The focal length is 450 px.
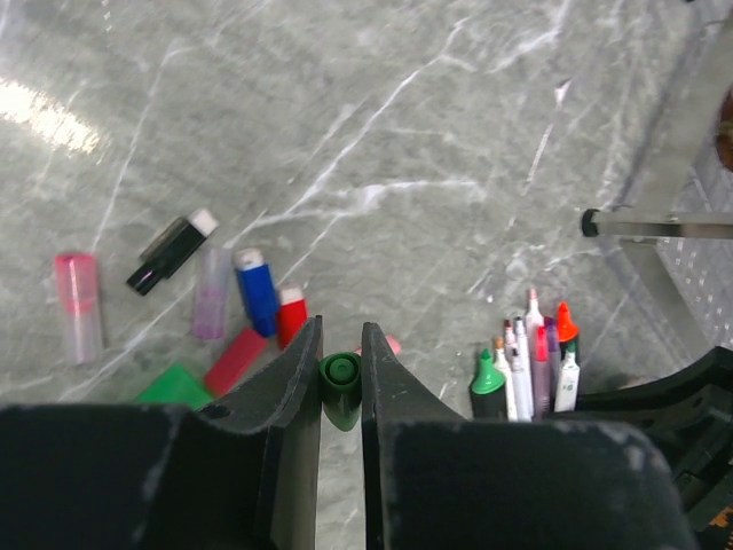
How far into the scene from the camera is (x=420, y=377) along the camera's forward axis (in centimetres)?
27.7

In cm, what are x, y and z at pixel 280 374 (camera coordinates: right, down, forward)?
(-1.8, 2.1, 9.7)

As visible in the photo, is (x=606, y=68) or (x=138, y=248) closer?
(x=138, y=248)

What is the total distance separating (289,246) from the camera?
0.214m

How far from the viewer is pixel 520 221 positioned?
1.035 feet

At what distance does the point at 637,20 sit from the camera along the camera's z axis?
37.6cm

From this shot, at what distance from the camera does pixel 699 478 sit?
9.79 inches

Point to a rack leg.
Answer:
(659, 225)

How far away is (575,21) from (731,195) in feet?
1.282

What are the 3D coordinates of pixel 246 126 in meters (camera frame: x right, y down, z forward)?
(-0.051, -0.066, 0.195)

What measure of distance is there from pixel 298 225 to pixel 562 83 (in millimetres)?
239

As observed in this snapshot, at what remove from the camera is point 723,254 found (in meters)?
0.569

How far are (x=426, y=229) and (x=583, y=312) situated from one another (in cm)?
20.0

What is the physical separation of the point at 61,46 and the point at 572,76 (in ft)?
1.057

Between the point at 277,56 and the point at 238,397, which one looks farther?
the point at 277,56

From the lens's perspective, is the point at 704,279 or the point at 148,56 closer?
the point at 148,56

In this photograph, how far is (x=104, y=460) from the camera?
3.2cm

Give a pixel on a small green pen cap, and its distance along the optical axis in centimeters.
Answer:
[339, 393], 11.6 centimeters

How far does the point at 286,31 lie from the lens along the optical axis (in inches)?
7.86
